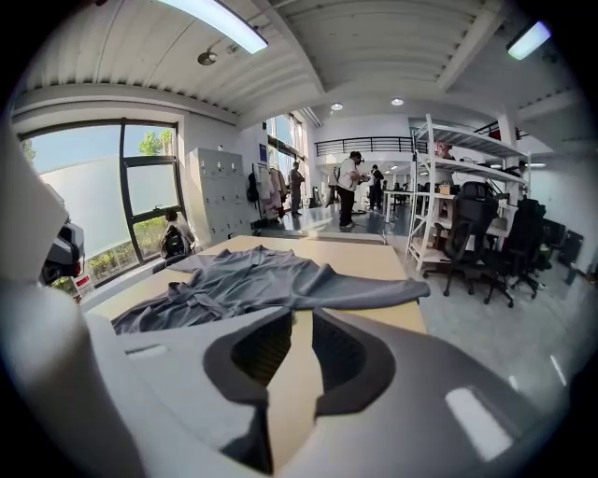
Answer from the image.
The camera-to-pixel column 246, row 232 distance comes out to 2.59 m.
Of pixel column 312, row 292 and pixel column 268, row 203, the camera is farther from pixel column 268, row 203.
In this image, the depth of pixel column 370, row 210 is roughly 4.79 m.
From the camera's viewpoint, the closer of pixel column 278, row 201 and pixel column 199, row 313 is pixel column 199, row 313.
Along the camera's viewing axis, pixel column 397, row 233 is 2.28 m out.
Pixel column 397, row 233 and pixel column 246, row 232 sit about 2.83 m from each other.
